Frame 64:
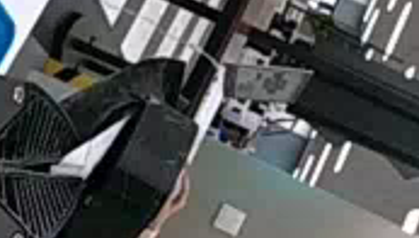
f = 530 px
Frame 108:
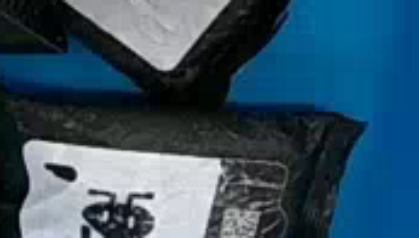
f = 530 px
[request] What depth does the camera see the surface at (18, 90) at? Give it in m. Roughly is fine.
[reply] About 0.2 m
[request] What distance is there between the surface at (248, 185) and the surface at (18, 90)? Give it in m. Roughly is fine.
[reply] About 0.1 m
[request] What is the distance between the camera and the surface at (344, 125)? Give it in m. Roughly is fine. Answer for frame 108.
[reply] About 0.2 m
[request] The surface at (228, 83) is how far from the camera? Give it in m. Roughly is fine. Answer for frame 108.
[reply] About 0.2 m
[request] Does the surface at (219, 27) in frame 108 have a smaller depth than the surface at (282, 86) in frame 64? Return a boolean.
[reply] True
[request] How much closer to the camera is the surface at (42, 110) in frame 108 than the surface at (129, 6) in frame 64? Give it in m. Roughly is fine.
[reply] 3.4 m
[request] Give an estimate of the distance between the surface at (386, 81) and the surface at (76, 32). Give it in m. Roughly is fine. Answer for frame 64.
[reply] About 1.6 m
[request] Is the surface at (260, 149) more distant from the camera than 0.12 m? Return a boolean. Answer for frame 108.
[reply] True
